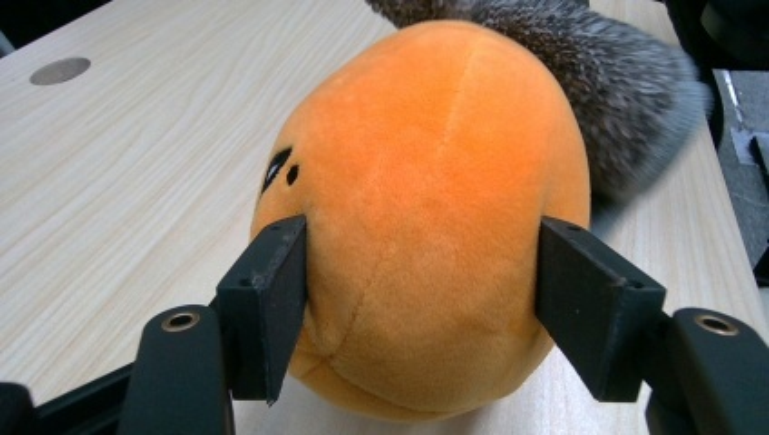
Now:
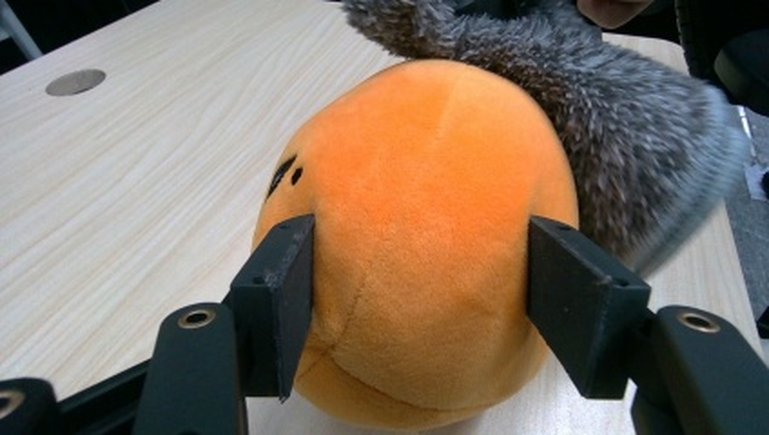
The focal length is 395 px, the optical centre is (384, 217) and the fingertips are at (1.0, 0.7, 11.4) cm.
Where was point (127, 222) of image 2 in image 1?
[126, 202]
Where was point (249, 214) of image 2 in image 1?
[248, 188]
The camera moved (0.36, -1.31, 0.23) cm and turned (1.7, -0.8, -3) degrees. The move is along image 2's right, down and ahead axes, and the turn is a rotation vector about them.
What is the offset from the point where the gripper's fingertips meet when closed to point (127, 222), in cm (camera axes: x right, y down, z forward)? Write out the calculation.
Same point in image 1: (126, 202)
Lens distortion: small
With the camera's turn undone = (126, 202) rotated by (-1.7, 0.8, 3) degrees = (135, 201)
Parallax in y = 201 - 222 = -21 px
Pixels from centre = 201 - 217 = -16 px
Depth = (focal length * move down - pixels from centre * move ahead) / parallax = (395 * (-1.31) - (-16) * 0.23) / (-21) = (-517.45 - (-3.68)) / (-21) = -513.77 / (-21) = 24.5 cm
Right of the camera = (x - centre x) * depth / focal length = (127 - 384) * 24.5 / 395 = -15.9 cm
Down from the camera = (y - centre y) * depth / focal length = (222 - 217) * 24.5 / 395 = 0.3 cm
Offset = (right, down, depth) - fingertips = (-15.9, 0.3, 24.5) - (1.0, 0.7, 11.4) = (-16.9, -0.4, 13.1) cm
If I closed now, would that point be between the fingertips? no
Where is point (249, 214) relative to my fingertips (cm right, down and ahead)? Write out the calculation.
Same point in image 1: (248, 188)
Lens distortion: small
With the camera's turn undone = (248, 188) rotated by (-1.7, 0.8, 3) degrees = (256, 193)
Parallax in y = 193 - 214 = -21 px
Pixels from centre = 193 - 217 = -24 px
Depth = (focal length * move down - pixels from centre * move ahead) / parallax = (395 * (-1.31) - (-24) * 0.23) / (-21) = (-517.45 - (-5.52)) / (-21) = -511.93 / (-21) = 24.4 cm
Right of the camera = (x - centre x) * depth / focal length = (249 - 384) * 24.4 / 395 = -8.3 cm
Down from the camera = (y - centre y) * depth / focal length = (214 - 217) * 24.4 / 395 = -0.2 cm
Offset = (right, down, depth) - fingertips = (-8.3, -0.2, 24.4) - (1.0, 0.7, 11.4) = (-9.3, -0.9, 13.0) cm
If I closed now, would that point be between the fingertips? no
